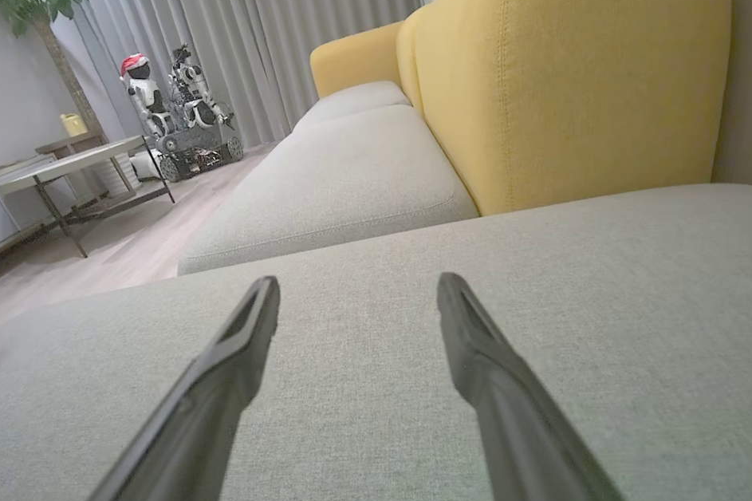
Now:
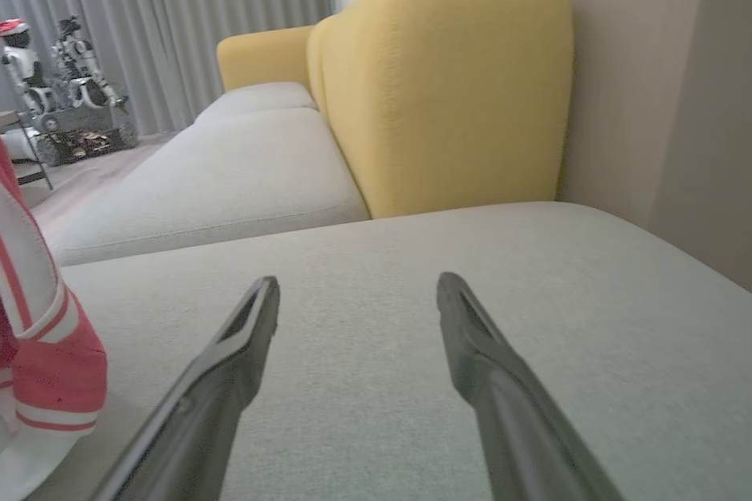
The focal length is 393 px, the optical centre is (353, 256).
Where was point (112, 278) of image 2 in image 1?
[228, 285]
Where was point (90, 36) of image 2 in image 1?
[199, 61]
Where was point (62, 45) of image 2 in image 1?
[176, 73]
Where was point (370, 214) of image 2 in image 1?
[479, 211]
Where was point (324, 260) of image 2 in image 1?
[439, 263]
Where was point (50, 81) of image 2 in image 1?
[168, 106]
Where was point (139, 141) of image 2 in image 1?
[244, 154]
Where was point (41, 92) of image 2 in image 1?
[161, 116]
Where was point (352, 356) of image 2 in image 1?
hidden
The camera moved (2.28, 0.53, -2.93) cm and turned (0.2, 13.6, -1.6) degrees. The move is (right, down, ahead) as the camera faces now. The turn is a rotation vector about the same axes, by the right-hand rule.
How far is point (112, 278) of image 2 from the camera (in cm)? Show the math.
In image 1: (228, 285)
Lens distortion: small
Without the rotation = (228, 285) rotated by (-0.2, -13.6, 1.6) degrees = (114, 284)
Parallax in y = 284 − 278 = 6 px, too small to triangulate
Estimated depth ≈ 44.2 cm
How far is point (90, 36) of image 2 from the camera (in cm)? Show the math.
In image 1: (199, 61)
Lens distortion: small
Without the rotation = (199, 61) rotated by (-0.2, -13.6, 1.6) degrees = (85, 30)
Parallax in y = 30 − 36 = -6 px, too small to triangulate
Estimated depth ≈ 310.5 cm
